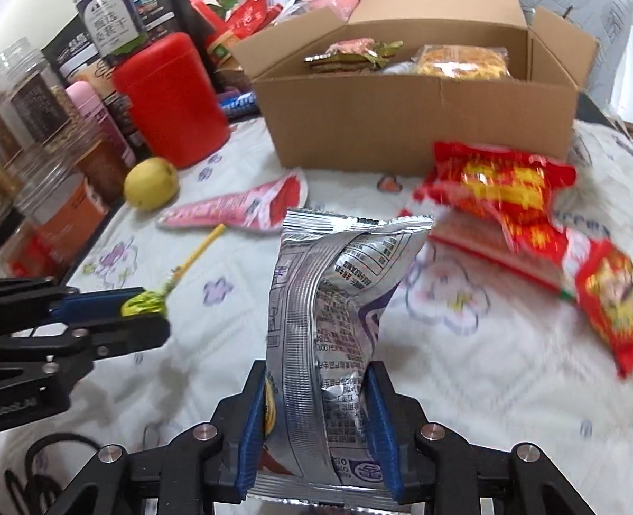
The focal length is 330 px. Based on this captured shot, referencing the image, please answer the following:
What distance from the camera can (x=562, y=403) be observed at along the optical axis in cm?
10.9

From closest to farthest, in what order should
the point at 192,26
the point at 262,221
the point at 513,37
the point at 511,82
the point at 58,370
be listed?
the point at 58,370
the point at 511,82
the point at 262,221
the point at 513,37
the point at 192,26

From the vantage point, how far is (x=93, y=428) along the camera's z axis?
0.158 metres

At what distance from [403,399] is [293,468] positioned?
48 millimetres

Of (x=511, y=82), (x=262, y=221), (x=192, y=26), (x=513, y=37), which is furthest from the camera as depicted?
(x=192, y=26)

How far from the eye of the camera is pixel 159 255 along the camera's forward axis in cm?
25.4

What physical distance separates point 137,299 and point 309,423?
113 millimetres

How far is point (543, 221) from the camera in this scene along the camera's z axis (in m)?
0.148

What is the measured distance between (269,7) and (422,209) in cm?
44.8

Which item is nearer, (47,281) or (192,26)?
(47,281)

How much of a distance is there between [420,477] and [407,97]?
195 mm

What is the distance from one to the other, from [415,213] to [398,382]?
0.368 ft

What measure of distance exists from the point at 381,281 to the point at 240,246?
0.461ft

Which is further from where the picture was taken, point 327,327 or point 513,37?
point 513,37

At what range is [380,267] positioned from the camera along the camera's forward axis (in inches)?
4.43

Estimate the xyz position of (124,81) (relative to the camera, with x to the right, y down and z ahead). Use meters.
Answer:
(-0.197, -0.187, 0.258)

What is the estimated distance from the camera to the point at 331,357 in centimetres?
9.4

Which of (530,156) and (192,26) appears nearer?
(530,156)

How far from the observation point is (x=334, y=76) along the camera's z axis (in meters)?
0.189

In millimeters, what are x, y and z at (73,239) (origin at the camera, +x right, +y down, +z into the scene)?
(-248, -24, 265)

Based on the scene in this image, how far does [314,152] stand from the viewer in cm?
25.5

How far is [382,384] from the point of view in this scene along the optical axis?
9.6 centimetres

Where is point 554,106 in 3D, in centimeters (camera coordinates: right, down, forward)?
(13.9, -9.3, 13.9)
